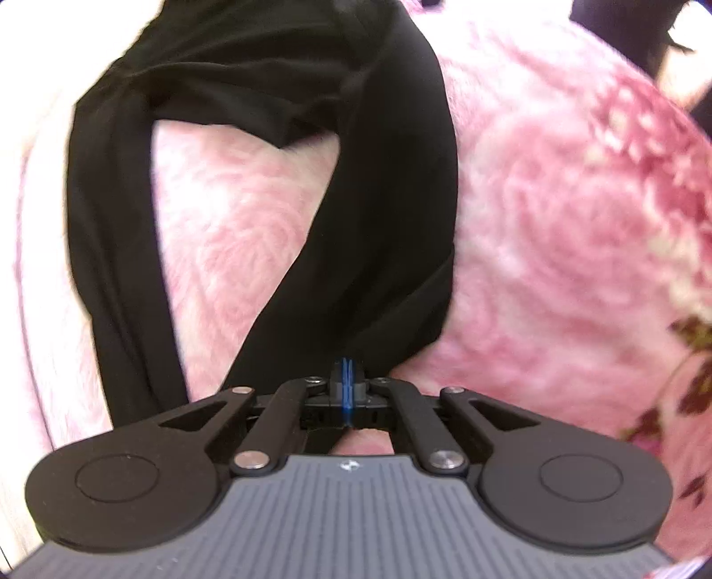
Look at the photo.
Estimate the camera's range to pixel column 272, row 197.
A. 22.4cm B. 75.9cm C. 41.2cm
A
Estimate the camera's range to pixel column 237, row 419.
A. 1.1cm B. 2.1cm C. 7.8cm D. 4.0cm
C
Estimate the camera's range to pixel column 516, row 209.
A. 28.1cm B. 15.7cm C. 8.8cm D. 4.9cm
B
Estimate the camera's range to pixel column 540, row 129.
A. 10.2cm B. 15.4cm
B
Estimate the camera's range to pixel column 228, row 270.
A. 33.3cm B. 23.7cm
B
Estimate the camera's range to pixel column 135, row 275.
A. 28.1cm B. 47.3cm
A
